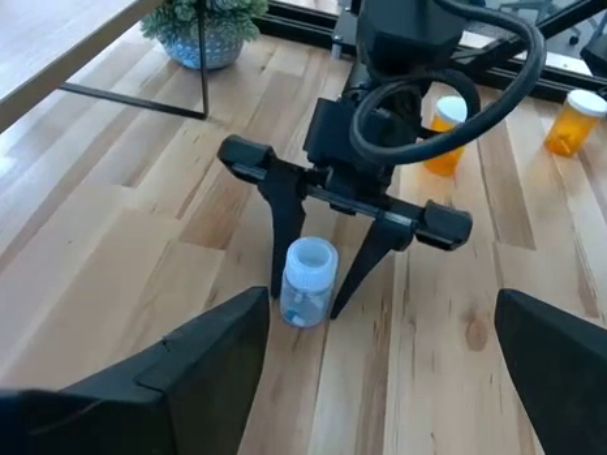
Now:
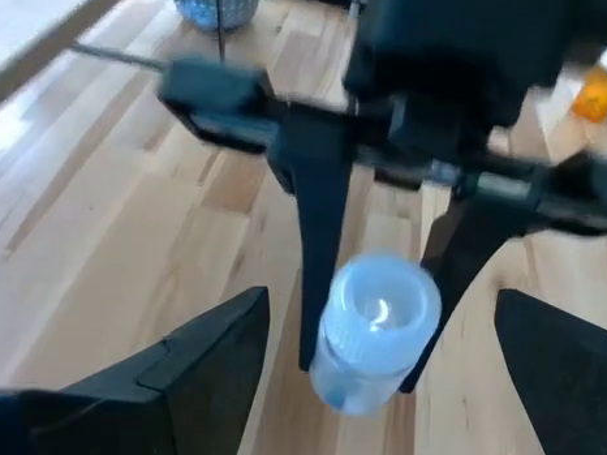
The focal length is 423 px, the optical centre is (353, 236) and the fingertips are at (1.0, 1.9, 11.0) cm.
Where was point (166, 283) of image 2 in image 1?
[142, 313]
